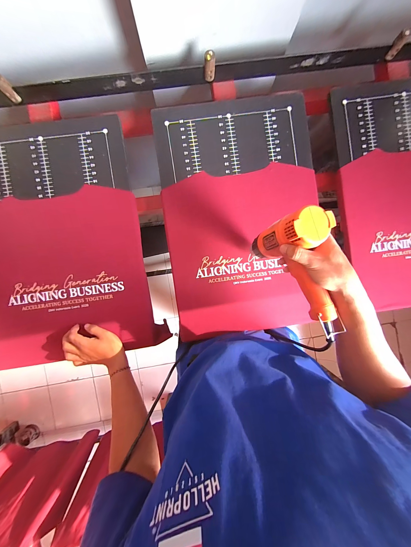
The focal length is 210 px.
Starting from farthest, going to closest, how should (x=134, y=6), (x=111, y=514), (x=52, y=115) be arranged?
(x=52, y=115) → (x=134, y=6) → (x=111, y=514)

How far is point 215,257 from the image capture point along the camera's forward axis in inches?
20.94

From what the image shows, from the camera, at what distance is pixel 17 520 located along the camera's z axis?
0.68m

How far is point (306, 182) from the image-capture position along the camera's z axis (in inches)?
20.58

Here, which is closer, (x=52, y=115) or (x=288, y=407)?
(x=288, y=407)

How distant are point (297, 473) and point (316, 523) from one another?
0.04 metres

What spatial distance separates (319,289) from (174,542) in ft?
1.08

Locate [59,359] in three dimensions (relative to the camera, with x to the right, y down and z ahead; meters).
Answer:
(-0.387, 0.227, 0.544)

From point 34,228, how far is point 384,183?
0.93 m

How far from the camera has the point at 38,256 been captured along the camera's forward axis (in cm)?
53.0

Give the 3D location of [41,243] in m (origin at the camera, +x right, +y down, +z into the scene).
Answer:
(-0.425, -0.079, 0.532)

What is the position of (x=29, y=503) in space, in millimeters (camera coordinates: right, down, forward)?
(-630, 824, 732)

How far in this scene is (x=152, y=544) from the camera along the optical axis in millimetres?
178

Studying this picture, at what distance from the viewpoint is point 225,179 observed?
53.1 cm

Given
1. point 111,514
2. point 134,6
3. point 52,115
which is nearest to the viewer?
point 111,514

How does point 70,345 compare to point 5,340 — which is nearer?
point 70,345

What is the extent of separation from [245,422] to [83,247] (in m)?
0.52

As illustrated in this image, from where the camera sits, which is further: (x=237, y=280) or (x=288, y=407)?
(x=237, y=280)

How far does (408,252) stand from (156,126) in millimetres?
746

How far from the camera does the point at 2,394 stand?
1.58 metres

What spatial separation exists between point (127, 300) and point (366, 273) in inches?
25.30

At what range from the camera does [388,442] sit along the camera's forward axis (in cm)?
20.4

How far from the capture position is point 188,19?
1.601ft
